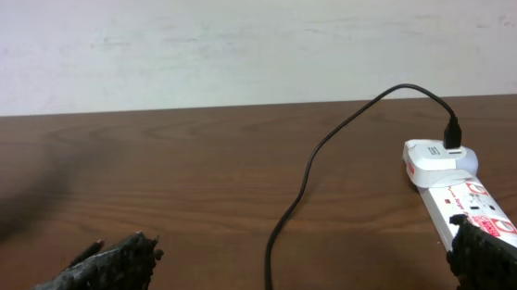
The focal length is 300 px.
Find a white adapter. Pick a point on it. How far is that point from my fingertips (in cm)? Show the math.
Where the fingertips would meet: pixel (293, 259), depth ≈ 9.5 cm
White adapter: pixel (441, 169), depth ≈ 32.0 cm
Ahead = object depth − fingertip depth = 32.0 − 9.5 = 22.5 cm
Right of the fingertips ≈ 15.8 cm
Down from the fingertips ≈ -1.3 cm
Distance = √(ahead² + right² + down²) = √(22.5² + 15.8² + (-1.3)²) = 27.5 cm
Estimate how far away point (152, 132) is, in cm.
55.5
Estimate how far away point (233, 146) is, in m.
0.487
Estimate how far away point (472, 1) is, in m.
0.500
